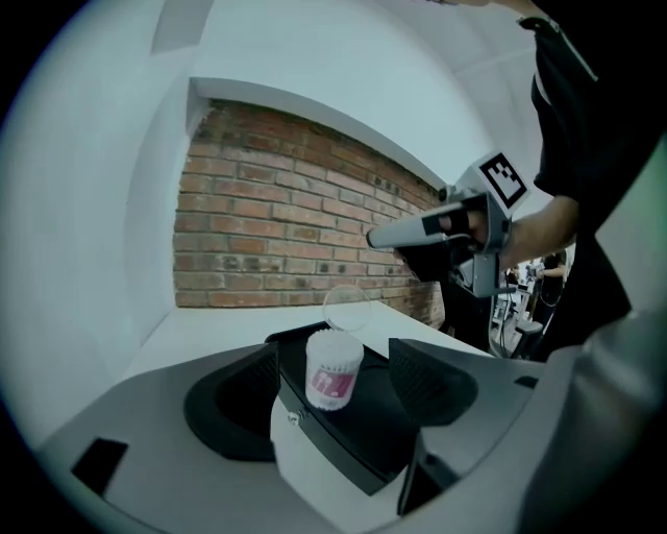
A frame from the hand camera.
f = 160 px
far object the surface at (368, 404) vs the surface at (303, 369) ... surface at (303, 369)
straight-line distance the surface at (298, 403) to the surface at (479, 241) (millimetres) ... 276
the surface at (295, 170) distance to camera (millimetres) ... 482
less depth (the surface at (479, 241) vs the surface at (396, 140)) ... surface at (479, 241)
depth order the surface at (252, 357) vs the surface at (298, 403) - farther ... surface at (298, 403)
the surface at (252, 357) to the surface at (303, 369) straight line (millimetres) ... 164
